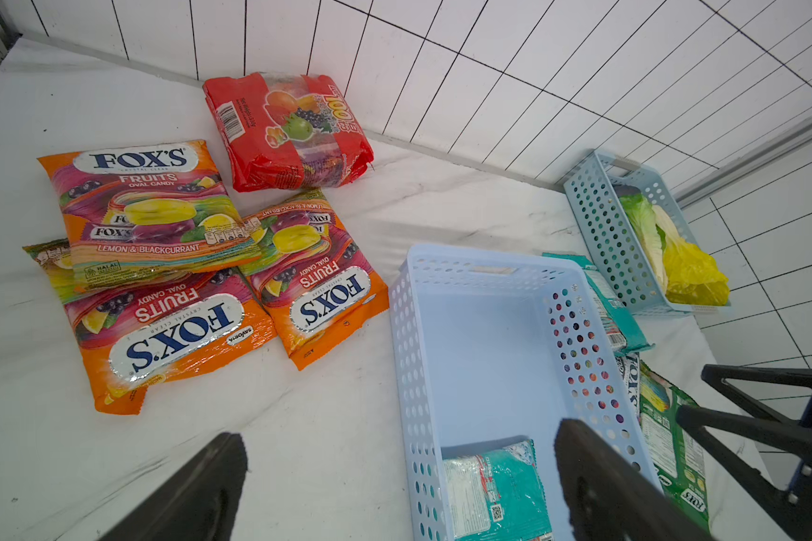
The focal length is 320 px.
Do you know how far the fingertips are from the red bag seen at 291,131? 33.7 centimeters.
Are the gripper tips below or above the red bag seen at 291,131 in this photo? Below.
